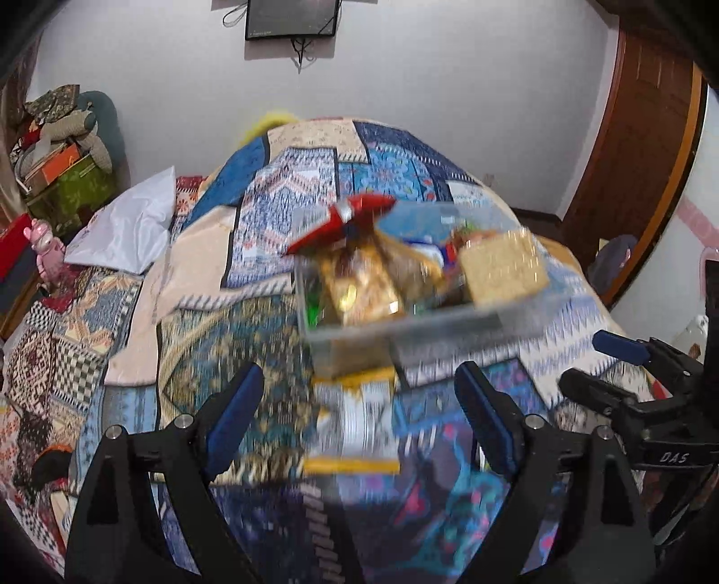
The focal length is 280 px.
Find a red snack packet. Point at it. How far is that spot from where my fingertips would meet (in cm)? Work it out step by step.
Where the fingertips would meet: at (359, 362), depth ≈ 13.1 cm
Red snack packet: at (350, 215), depth ≈ 19.0 cm
Forward = object depth − fingertip depth = 19.0 − 13.1 = 5.9 cm
Right of the fingertips ≈ -0.6 cm
Down from the fingertips ≈ -8.7 cm
Straight-line distance = √(forward² + right² + down²) = √(5.9² + (-0.6)² + (-8.7)²) = 10.5 cm
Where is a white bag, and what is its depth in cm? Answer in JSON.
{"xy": [126, 236], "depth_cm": 55.2}
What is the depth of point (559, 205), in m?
1.780
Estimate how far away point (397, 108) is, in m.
1.178
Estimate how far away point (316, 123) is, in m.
0.528
